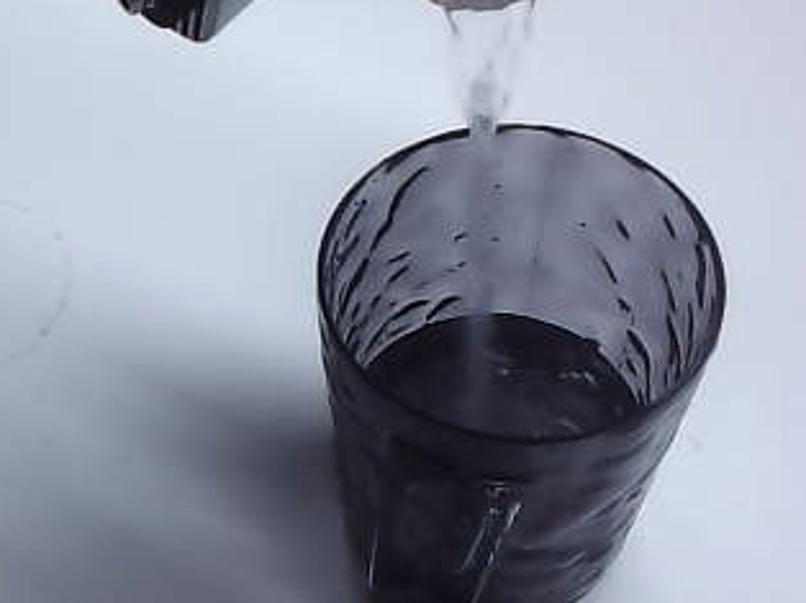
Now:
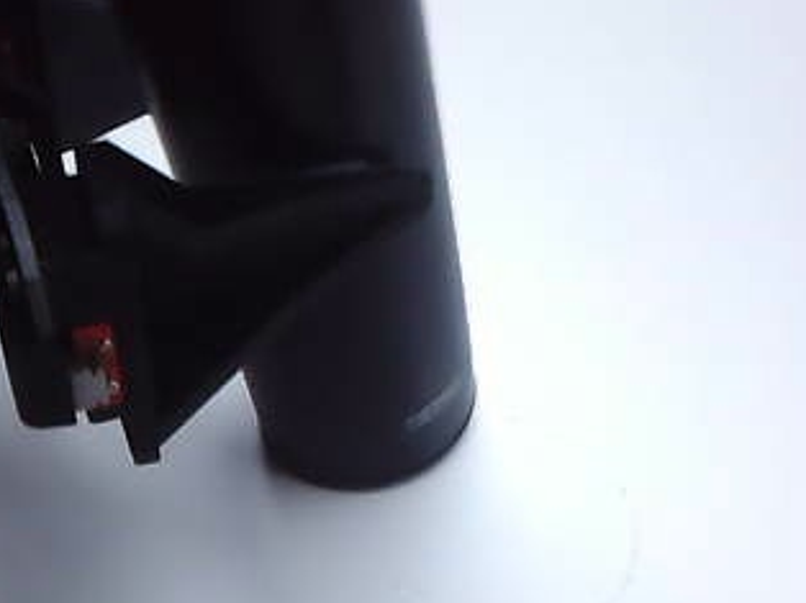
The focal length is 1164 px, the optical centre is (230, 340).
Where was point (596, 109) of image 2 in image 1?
out of view
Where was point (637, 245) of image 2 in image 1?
[65, 33]
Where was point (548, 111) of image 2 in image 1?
out of view
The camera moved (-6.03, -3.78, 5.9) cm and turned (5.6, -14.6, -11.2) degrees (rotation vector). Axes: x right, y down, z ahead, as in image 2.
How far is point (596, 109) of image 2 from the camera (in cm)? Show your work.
In image 1: out of view, so can't triangulate
Estimated depth ≈ 41.4 cm
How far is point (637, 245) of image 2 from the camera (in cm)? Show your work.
In image 1: (65, 33)
Lens distortion: small
Corrected for the turn = (65, 33) rotated by (-5.6, 14.6, 11.2) degrees = (413, 154)
Parallax in x = 413 - 637 = -224 px
Pixels from centre = 413 - 230 = 183 px
Depth = (focal length * move right - pixels from centre * move ahead) / parallax = (1164 * (-6.03) - 183 * 5.9) / (-224) = (-7018.92 - 1079.7) / (-224) = -8098.62 / (-224) = 36.2 cm
